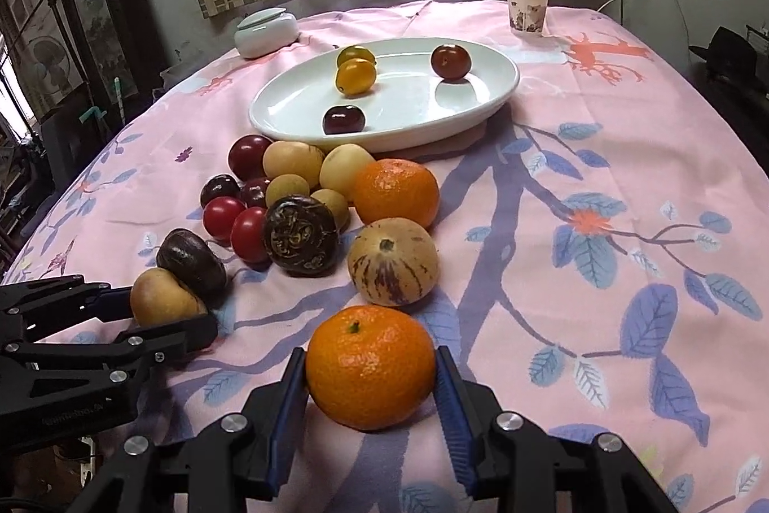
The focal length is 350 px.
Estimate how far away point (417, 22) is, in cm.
51.8
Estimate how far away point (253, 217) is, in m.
0.193
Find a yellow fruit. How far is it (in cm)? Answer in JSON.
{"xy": [394, 262], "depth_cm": 14.8}
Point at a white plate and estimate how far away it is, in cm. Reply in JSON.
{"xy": [410, 107], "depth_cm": 28.8}
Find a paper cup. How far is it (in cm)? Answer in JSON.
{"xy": [529, 2], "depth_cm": 36.3}
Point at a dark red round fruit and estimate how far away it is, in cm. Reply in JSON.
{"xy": [451, 61], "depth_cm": 29.0}
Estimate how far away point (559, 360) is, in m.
0.130
